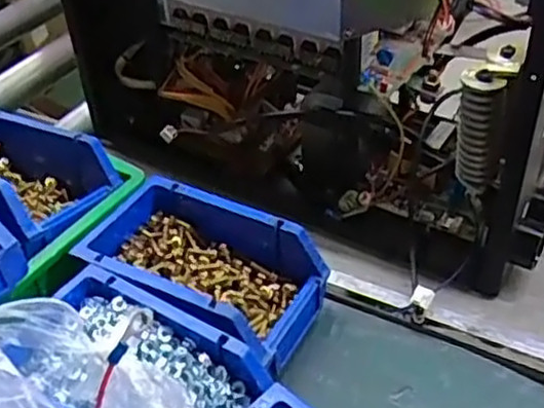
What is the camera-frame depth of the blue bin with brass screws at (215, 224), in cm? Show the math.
Opposite edges: (117, 207), (312, 324)
Real size parallel to the image plane ≈ 17.1 cm
Size in the image = √((312 - 117)² + (324 - 207)²) = 227 px
Focal length ≈ 700 px
Distance from the camera = focal length · real size / size in the image = 700 · 17.1 / 227 = 52.7 cm
